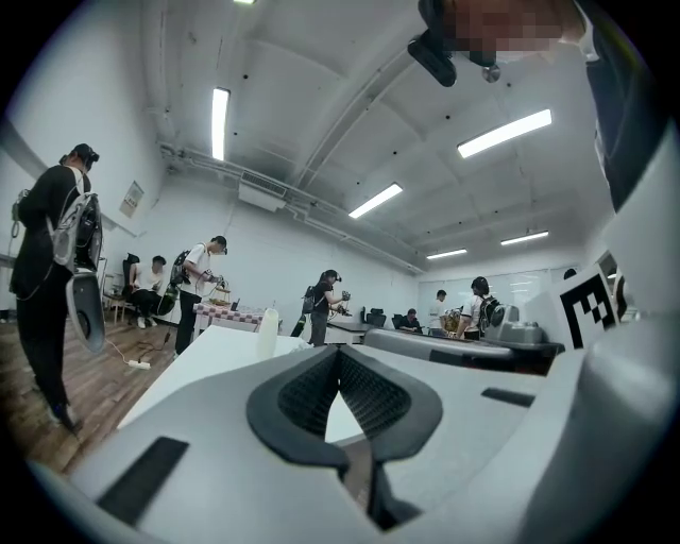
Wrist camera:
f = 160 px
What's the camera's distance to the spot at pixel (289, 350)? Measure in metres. 0.793 metres
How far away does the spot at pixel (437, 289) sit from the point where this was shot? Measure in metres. 5.304 metres
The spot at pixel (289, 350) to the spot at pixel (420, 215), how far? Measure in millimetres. 4584 millimetres
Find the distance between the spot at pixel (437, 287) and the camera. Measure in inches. 209.5 inches
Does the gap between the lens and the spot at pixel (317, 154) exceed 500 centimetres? no
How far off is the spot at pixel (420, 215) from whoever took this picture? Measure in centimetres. 407.4 centimetres
